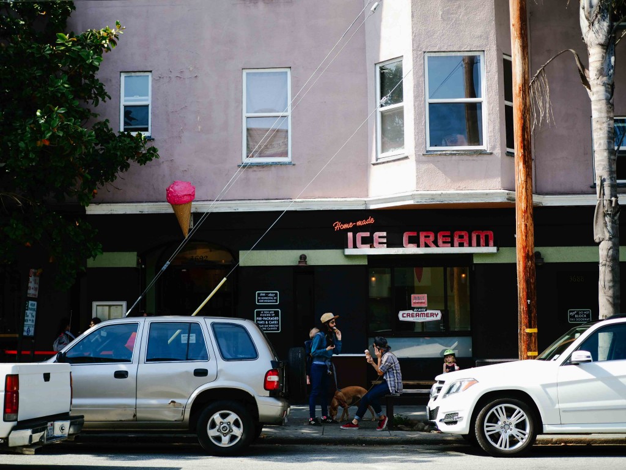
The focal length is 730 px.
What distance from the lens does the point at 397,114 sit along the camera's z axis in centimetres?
1422

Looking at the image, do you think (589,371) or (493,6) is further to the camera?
(493,6)

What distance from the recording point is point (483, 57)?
541 inches

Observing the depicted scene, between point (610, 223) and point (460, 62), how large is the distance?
15.3ft

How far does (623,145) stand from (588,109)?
1121 millimetres

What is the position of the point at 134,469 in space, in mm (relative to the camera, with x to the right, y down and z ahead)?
(-2054, 2702, 8414)

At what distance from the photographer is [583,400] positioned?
906 centimetres

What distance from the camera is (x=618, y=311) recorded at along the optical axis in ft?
34.9

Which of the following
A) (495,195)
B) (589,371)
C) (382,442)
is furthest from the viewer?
(495,195)

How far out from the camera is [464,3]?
1371 cm

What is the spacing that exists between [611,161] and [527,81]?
1.73 m

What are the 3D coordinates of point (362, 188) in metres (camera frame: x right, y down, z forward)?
(0.97, -0.92, 14.44)

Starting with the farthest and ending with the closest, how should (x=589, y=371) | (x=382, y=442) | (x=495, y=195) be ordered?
1. (x=495, y=195)
2. (x=382, y=442)
3. (x=589, y=371)

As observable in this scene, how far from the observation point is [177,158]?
14688mm

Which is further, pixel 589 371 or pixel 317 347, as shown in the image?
pixel 317 347

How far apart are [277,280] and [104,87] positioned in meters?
5.20

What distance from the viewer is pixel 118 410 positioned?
9359 mm

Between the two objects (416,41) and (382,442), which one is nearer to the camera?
(382,442)

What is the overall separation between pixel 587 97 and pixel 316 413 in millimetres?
8101

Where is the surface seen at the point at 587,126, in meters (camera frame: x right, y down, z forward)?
(5.42, -2.14, 14.42)

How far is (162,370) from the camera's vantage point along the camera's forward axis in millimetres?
9438

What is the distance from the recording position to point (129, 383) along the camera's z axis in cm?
941

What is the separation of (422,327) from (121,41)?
8370mm
